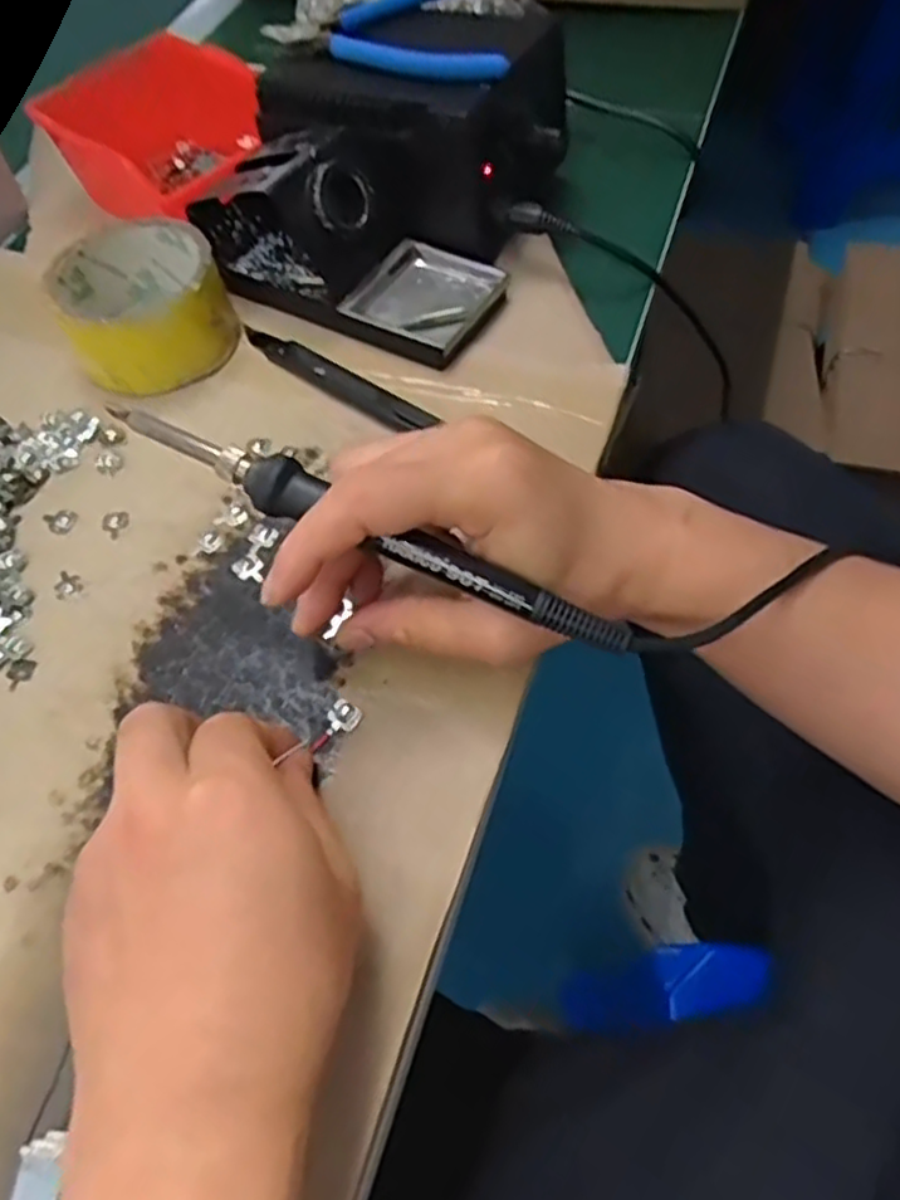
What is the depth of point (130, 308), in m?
0.41
